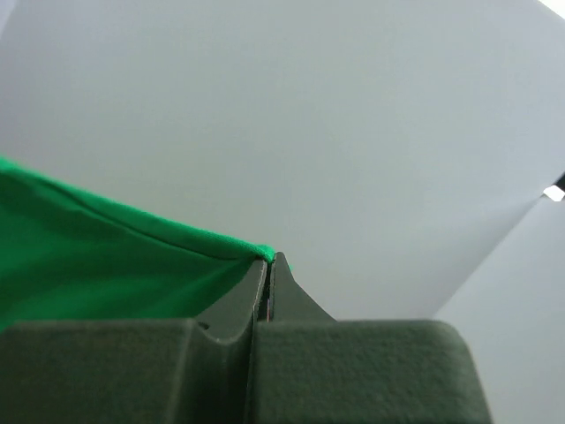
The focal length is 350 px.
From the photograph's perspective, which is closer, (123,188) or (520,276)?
(520,276)

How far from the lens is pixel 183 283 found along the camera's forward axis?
0.150 meters

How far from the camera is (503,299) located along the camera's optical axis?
60.6 centimetres

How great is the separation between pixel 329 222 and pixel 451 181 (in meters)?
0.258

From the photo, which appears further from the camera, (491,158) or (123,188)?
(123,188)

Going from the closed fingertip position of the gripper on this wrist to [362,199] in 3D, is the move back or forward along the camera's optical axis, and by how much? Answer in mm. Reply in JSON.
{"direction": "forward", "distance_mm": 580}

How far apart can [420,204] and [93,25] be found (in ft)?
2.669

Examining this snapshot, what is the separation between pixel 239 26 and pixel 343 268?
556 millimetres

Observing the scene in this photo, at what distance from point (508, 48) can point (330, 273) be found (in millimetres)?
556

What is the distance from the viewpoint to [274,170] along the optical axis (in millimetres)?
749

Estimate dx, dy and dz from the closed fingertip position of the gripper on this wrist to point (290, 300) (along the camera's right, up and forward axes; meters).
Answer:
(0.007, -0.003, -0.057)

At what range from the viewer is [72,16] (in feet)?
2.515

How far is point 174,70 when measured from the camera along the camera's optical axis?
749 millimetres

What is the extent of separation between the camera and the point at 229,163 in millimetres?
763

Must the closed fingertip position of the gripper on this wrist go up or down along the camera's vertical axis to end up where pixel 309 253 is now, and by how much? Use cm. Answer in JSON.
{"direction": "down", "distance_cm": 6.7}

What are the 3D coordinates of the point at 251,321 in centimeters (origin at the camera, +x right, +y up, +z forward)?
(-0.8, -2.4, 7.8)

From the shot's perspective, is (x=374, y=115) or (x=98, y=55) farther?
(x=98, y=55)

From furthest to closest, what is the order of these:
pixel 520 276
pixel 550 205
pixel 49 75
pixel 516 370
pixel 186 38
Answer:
pixel 49 75
pixel 186 38
pixel 550 205
pixel 520 276
pixel 516 370

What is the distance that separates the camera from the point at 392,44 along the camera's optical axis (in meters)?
0.671

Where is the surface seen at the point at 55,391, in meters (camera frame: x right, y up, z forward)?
(-0.020, -0.016, 0.030)

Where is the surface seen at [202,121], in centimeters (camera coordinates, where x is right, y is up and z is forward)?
(-18.0, 20.2, 75.8)

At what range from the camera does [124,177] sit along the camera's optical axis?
2.656 ft

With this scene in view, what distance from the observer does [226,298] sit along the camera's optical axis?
0.096m

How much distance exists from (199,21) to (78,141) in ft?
1.307

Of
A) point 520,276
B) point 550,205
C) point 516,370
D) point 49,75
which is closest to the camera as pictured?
point 516,370

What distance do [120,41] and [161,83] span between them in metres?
0.131

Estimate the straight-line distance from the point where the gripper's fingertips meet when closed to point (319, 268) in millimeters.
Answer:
632
